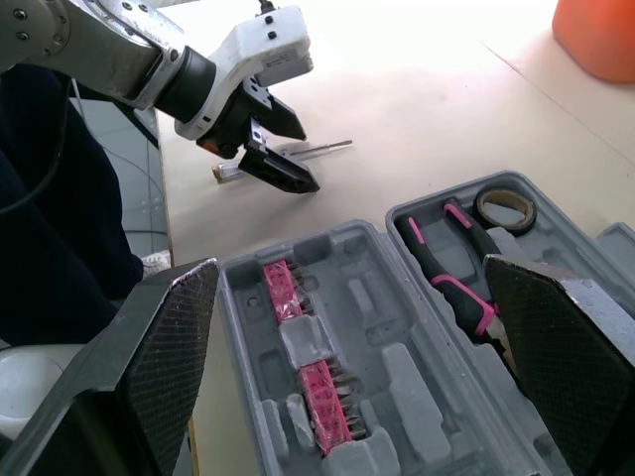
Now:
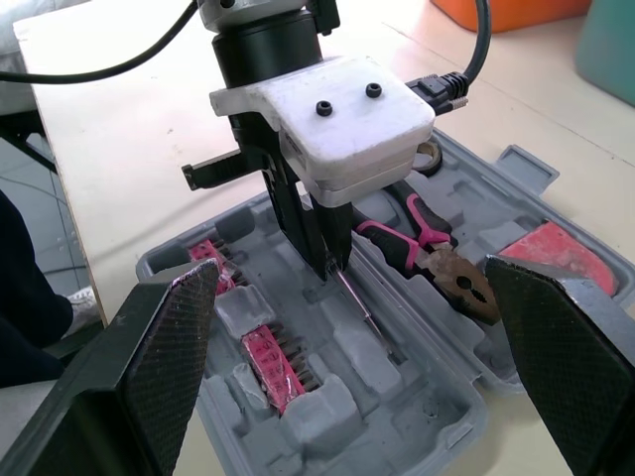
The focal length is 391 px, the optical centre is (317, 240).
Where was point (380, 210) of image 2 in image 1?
[459, 264]
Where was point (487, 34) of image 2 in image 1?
moved
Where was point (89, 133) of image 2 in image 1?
hidden
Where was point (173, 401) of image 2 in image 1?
on the gripper
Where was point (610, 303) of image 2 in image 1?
on the gripper
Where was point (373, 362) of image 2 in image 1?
[424, 426]
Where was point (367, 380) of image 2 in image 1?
[415, 444]
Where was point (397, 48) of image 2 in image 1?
[506, 84]
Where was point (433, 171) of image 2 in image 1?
[522, 231]
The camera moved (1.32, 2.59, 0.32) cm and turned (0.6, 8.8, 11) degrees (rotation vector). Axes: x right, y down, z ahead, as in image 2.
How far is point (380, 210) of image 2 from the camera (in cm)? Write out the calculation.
In image 1: (459, 264)
Lens distortion: small
With the camera's turn undone = (459, 264) rotated by (-0.6, -8.8, -11) degrees = (397, 246)
Parallax in y = 246 − 210 = 36 px
Pixels from centre = 246 − 240 = 6 px
Depth = (focal length × move down − pixels from centre × move ahead) / parallax = (391 × 2.59 − 6 × 0.32) / 36 = (1012.69 − 1.92) / 36 = 1010.77 / 36 = 28.1 cm
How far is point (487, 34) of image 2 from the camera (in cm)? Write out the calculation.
In image 1: it moved, so can't triangulate
Depth ≈ 17.0 cm
